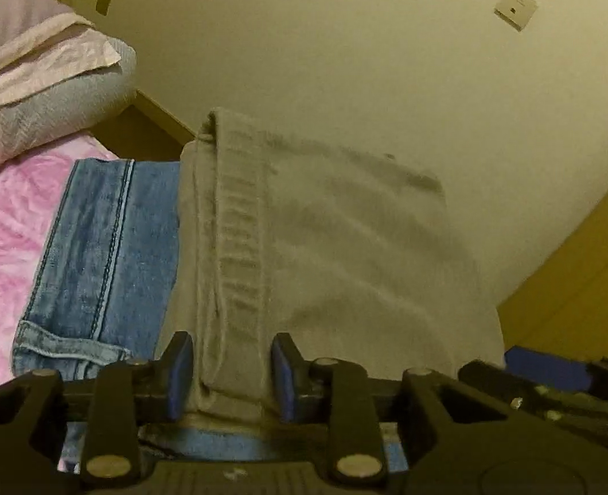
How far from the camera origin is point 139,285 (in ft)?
0.622

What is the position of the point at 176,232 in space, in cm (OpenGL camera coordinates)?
(-6.5, 0.8, -21.5)

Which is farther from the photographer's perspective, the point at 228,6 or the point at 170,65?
the point at 170,65

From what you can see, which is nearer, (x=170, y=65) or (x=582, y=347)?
(x=582, y=347)

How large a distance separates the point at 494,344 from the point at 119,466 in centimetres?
24.2

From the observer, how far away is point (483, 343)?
24.1cm

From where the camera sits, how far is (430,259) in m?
0.255

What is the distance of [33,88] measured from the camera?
45.4 cm

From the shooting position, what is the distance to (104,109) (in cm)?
59.6

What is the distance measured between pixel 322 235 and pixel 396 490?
0.164 m

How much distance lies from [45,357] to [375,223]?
186mm

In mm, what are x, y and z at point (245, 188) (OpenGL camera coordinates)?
(-28, 29, -206)

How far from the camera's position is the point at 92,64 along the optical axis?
535mm

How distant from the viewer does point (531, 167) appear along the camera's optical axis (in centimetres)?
106.1

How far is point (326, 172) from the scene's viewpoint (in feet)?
0.823

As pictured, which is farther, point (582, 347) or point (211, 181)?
point (582, 347)

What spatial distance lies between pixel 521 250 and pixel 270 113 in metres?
0.905
